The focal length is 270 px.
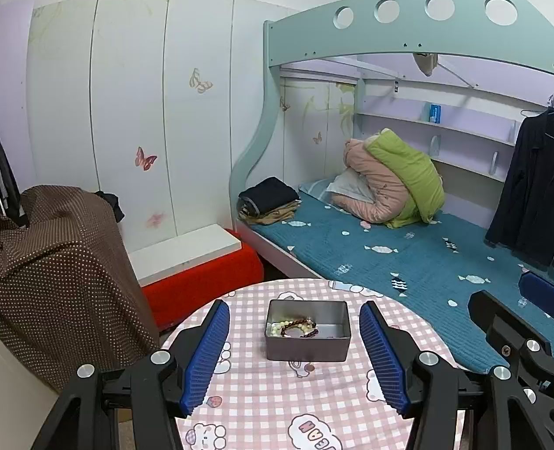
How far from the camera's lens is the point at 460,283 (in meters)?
0.98

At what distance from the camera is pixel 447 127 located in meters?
1.41

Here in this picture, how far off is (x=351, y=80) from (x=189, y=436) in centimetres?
229.2

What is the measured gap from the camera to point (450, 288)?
0.96 meters

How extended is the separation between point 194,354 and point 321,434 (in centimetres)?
35.2

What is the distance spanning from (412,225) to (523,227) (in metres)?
0.72

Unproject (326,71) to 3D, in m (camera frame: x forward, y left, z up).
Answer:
(1.701, -0.342, 1.121)

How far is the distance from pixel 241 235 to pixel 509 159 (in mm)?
1803

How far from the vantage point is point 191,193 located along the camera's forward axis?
4.987 feet

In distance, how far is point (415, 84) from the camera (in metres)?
1.60

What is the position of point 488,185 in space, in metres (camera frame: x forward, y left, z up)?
(1.352, -1.382, 0.279)

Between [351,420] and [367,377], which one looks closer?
[351,420]

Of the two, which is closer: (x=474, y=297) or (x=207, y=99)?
(x=474, y=297)

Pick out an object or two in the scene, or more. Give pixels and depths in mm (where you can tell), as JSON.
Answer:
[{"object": "pale bead bracelet", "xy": [283, 326]}, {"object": "teal mattress", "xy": [404, 262], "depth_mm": 1167}, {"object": "brown dotted cloth", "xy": [53, 271]}, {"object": "pink checked cloth", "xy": [277, 420], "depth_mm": 329}, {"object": "dark red bead bracelet", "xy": [305, 330]}, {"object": "red stool", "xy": [202, 279], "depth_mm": 1315}]

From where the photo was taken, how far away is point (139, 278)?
3.801 ft

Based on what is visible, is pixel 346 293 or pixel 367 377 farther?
pixel 346 293

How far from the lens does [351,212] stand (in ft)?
5.44

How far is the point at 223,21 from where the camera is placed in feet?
3.97
